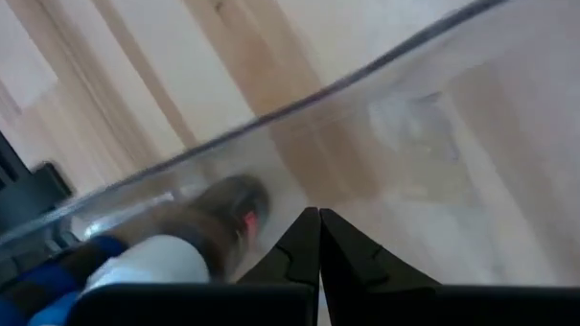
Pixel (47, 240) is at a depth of 19.9 cm.
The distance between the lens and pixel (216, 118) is 17.0 cm.
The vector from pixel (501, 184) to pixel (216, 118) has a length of 15.2 cm.
